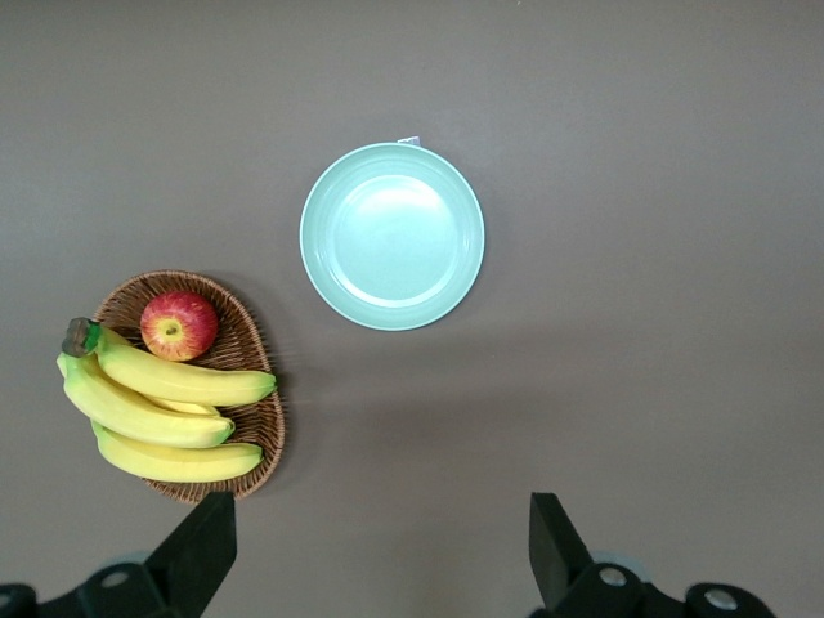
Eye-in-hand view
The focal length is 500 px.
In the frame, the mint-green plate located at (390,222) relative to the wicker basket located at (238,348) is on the right.
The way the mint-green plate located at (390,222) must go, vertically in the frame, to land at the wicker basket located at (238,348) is down.
